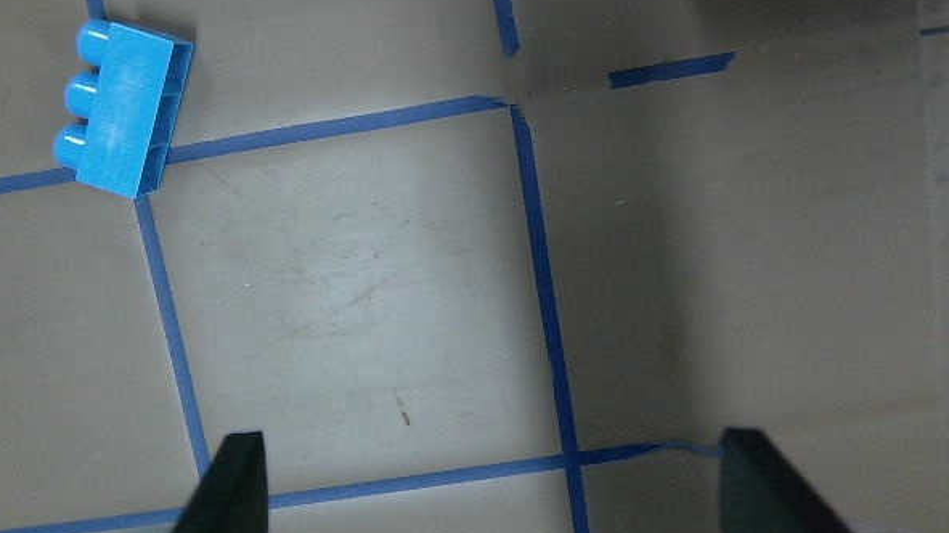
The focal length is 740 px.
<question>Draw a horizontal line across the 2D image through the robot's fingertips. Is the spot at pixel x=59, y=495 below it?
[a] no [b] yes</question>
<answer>b</answer>
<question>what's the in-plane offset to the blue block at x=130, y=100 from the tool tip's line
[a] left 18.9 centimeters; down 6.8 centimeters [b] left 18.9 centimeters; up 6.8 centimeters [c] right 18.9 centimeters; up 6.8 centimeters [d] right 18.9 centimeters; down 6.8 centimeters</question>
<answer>b</answer>
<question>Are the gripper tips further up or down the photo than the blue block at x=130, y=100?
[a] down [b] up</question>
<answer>a</answer>
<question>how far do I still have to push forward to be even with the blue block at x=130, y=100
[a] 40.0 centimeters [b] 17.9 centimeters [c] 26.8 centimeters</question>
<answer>c</answer>
